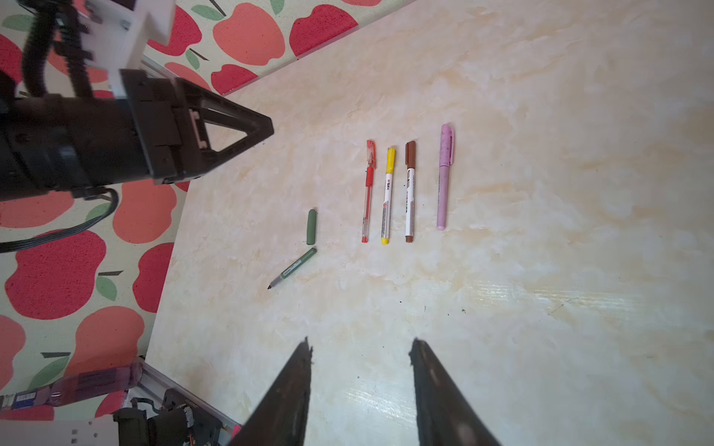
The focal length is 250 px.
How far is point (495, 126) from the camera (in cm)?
32.1
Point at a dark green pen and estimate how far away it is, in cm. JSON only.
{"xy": [308, 254], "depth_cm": 42.5}
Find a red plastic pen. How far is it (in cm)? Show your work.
Location: (370, 143)
Endpoints: (366, 242), (372, 141)
Size in pixels = sqrt((372 - 366)^2 + (242 - 141)^2) = 101 px
Real size: about 15.7 cm
Distance from the camera = focal length * real size / size in pixels = 250 * 15.7 / 101 = 38.9 cm
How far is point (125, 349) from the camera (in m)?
0.652
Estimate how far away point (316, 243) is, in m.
0.431
